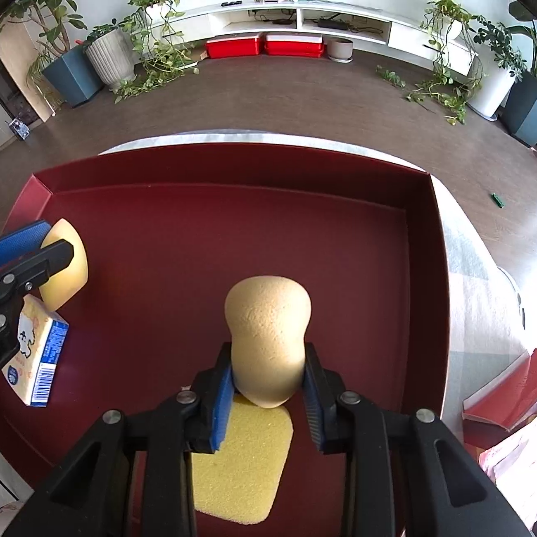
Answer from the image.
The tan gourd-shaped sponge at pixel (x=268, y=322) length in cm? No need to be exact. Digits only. 6
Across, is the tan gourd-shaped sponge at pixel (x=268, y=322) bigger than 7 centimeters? No
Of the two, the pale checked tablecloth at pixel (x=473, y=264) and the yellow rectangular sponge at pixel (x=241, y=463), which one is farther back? pale checked tablecloth
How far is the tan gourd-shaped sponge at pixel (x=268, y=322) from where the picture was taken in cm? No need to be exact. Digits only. 10
